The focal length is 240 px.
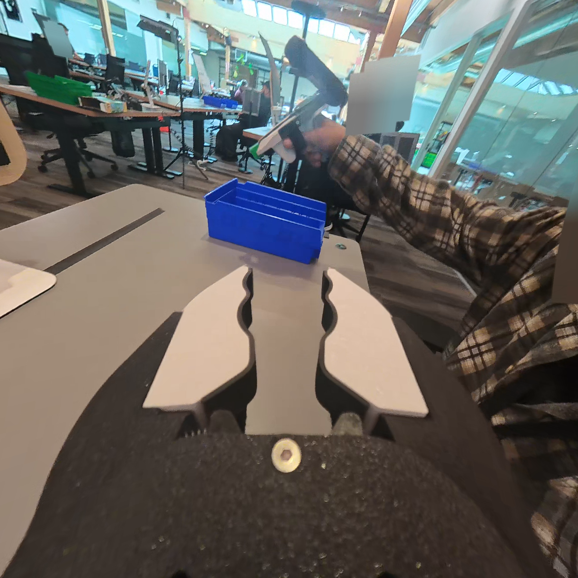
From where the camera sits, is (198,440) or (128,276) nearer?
(198,440)

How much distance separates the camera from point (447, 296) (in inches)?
86.47

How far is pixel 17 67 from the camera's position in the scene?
219.4 cm

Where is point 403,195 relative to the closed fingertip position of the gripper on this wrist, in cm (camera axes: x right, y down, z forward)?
(22.3, -17.2, 32.5)

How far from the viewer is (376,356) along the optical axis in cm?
7.6

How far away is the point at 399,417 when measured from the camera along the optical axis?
0.061 m

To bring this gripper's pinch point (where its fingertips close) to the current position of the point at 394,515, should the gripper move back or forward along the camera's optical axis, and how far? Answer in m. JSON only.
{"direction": "back", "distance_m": 0.101}

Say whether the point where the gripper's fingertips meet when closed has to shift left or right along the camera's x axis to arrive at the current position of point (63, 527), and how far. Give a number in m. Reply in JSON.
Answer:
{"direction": "left", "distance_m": 0.039}

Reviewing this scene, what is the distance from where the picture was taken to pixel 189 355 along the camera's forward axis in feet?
0.246

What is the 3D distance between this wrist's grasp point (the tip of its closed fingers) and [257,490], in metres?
0.110

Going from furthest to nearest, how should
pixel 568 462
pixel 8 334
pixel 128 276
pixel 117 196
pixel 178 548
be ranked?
pixel 117 196 > pixel 128 276 > pixel 8 334 > pixel 568 462 > pixel 178 548

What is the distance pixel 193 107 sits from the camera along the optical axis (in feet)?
9.570

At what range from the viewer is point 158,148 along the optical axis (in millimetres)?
2957

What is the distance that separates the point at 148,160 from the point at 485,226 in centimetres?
352.5

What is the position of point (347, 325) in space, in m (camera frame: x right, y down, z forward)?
(0.021, 0.013, 0.088)

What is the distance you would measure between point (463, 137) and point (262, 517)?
14.825ft

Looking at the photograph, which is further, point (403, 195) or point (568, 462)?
point (403, 195)

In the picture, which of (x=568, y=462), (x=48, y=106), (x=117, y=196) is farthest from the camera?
(x=48, y=106)

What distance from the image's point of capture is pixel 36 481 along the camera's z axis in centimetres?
21.4

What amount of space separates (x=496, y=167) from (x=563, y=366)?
3341mm

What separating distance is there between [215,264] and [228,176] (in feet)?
11.431

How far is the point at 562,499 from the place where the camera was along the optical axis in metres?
0.219

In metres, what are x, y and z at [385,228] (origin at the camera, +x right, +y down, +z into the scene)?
(1.300, -0.815, 3.256)

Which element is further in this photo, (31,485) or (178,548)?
(31,485)

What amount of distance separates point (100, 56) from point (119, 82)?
6.567ft

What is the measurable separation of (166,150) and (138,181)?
1.648 meters

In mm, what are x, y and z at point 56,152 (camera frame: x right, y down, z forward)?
(-2508, -1471, 2612)
